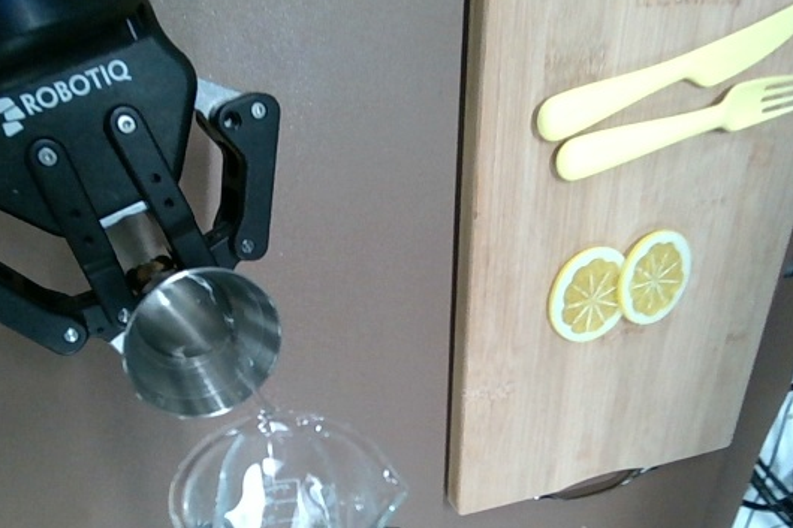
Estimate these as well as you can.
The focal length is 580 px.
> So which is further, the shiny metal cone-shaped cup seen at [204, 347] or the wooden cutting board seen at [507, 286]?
The wooden cutting board.
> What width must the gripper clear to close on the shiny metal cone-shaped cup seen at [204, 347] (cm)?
Approx. 3.8 cm.
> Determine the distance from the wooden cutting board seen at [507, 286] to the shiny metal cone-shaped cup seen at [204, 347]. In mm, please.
Approx. 222 mm.
